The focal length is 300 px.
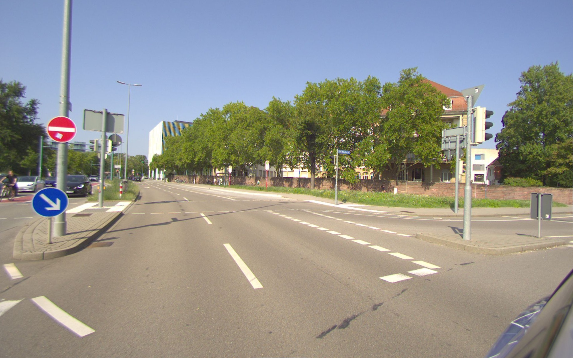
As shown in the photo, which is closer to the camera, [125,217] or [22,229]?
[22,229]

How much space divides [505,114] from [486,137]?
3172 inches

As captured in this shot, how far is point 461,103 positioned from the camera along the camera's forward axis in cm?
5463

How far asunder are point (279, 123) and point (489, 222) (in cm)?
4378

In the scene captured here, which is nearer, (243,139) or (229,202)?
(229,202)

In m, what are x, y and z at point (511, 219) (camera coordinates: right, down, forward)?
(12.16, 2.22, 15.73)

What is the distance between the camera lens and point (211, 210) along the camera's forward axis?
13.2 meters

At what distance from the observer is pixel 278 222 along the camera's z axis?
33.3ft

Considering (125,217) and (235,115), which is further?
(235,115)

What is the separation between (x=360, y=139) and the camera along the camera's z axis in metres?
53.2

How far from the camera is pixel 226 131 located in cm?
6093

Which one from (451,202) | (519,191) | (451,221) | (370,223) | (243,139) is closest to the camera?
(370,223)

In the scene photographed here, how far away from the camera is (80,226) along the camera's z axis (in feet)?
26.4

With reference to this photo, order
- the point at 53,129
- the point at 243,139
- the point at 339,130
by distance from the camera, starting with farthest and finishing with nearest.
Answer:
the point at 243,139 > the point at 339,130 > the point at 53,129

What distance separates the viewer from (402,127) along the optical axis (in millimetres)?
47008

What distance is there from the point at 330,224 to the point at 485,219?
1013cm

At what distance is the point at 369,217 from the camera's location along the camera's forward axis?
41.1 feet

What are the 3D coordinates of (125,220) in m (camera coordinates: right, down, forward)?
(-5.20, 1.44, 9.81)

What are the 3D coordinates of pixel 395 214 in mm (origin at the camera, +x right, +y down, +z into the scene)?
(5758, 1923, 15084)

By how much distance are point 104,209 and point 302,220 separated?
8887 mm

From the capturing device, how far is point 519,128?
55617 millimetres

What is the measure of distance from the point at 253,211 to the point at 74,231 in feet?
23.2

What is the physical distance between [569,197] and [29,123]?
92573 millimetres
